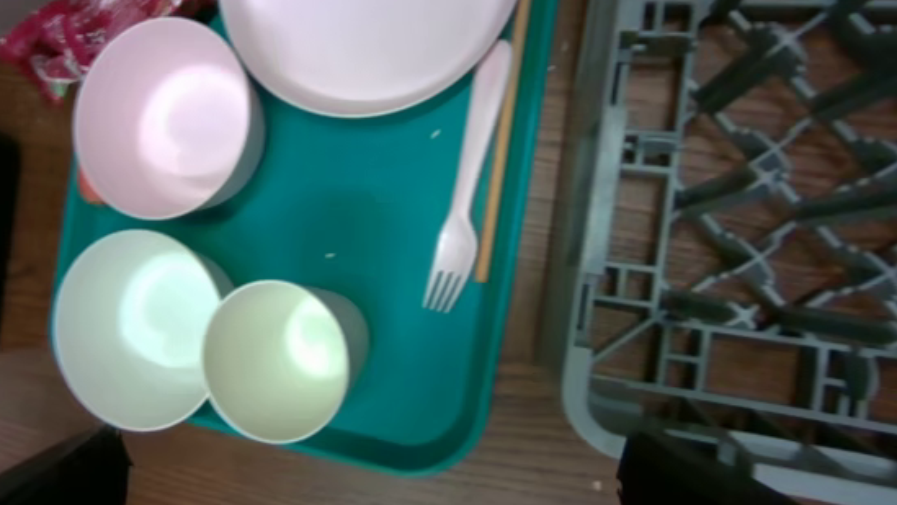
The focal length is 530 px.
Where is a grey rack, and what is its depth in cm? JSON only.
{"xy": [843, 437], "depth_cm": 25.1}
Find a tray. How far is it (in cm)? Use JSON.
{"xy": [332, 221], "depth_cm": 33.4}
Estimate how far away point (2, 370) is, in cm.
39.9
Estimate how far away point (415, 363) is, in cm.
32.1
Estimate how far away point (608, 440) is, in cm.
20.5
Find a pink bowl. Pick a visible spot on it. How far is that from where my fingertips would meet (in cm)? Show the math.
Where the fingertips would meet: pixel (371, 455), depth ≈ 9.5 cm
Pink bowl: pixel (169, 123), depth ≈ 35.9 cm
Forward = object depth − fingertip depth = 35.9 − 9.5 = 26.4 cm
Right of the fingertips ≈ -13.8 cm
Down from the fingertips ≈ -12.8 cm
Straight-line distance = √(forward² + right² + down²) = √(26.4² + (-13.8)² + (-12.8)²) = 32.4 cm
